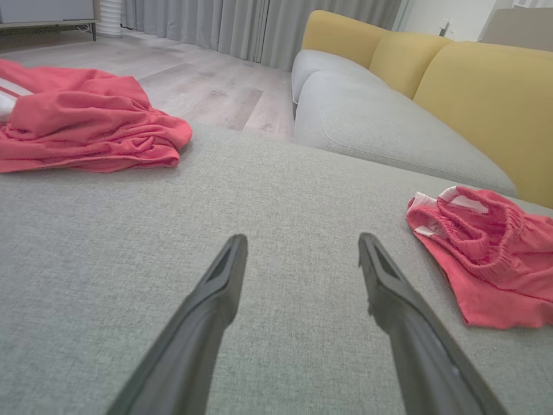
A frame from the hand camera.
Which is at less depth: point (x=435, y=166) or point (x=90, y=386)?
=> Closer: point (x=90, y=386)
Is point (x=362, y=341) more distant from the camera than 3 in?
=> Yes
closer to camera: point (x=258, y=224) or point (x=198, y=248)?
=> Point (x=198, y=248) is in front.
